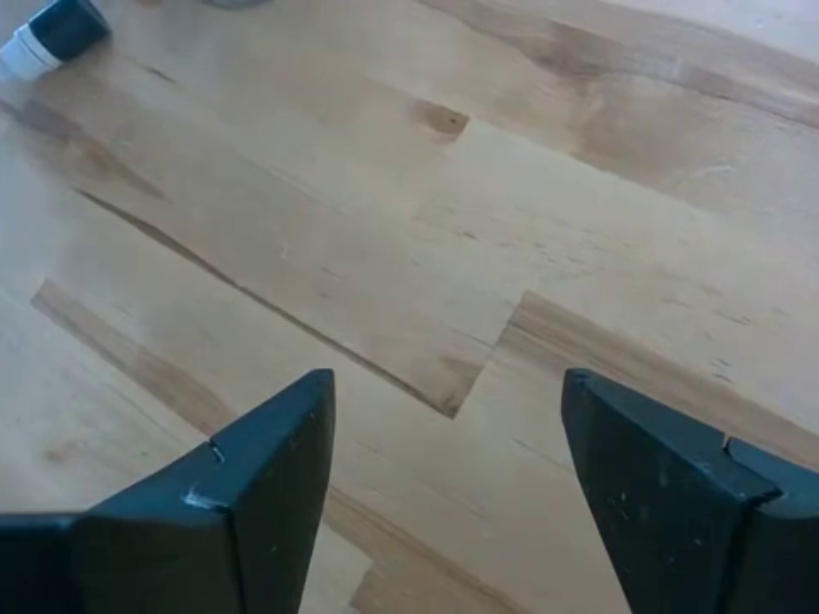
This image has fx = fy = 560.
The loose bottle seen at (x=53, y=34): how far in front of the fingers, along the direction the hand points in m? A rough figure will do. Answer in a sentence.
The remaining forward travel before the fingers are even with the loose bottle seen at (x=53, y=34) is 0.14m.
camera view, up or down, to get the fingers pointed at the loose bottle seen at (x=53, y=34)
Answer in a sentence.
Going by the hand-eye camera, the hand must shift toward the loose bottle seen at (x=53, y=34) up.
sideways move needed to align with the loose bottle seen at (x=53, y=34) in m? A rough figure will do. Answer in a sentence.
To be in line with the loose bottle seen at (x=53, y=34), the fingertips should slide 0.15m left.
